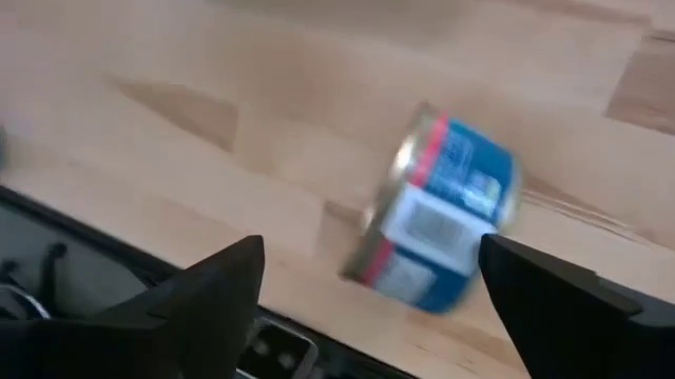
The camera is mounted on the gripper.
### please estimate depth for the surface at (x=119, y=80)
Answer in centimetres.
Around 23.8 cm.

### Which lies at the greater depth: the surface at (x=594, y=132) or the surface at (x=215, y=142)?
Looks like the surface at (x=215, y=142).

### Find the distance between the surface at (x=597, y=260) and the camera. Answer in centimetres.
Maybe 17.5 cm.

### Give the depth of the surface at (x=289, y=175) relative to the camera. Answer in centimetres.
21.5 cm.

